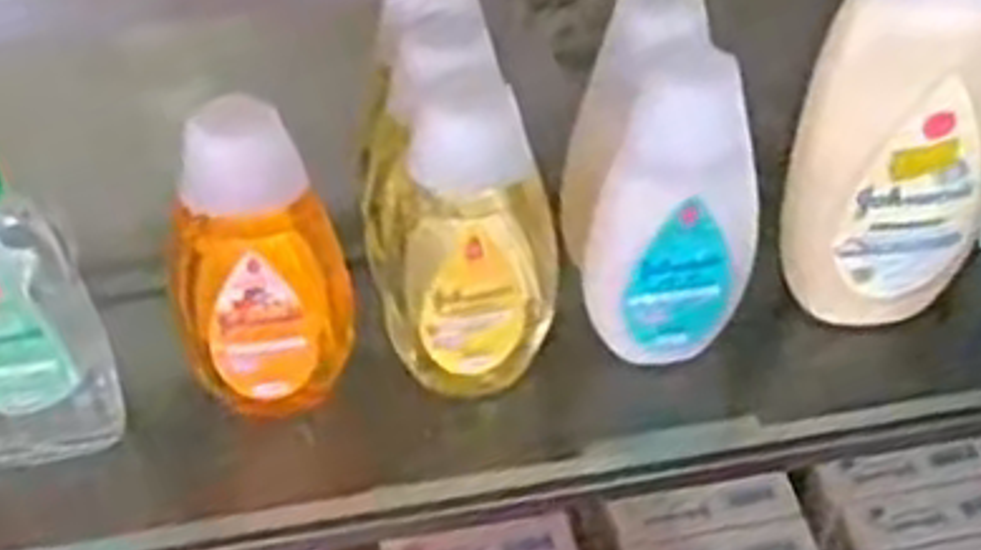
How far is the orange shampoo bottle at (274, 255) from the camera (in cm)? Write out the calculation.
Opposite edges: (215, 96), (295, 415)
Real size ≈ 10.5 cm
Size in pixels = √((295 - 215)² + (415 - 96)²) = 329 px
Focal length ≈ 1430 px
Depth = focal length · real size / size in pixels = 1430 · 10.5 / 329 = 45.6 cm
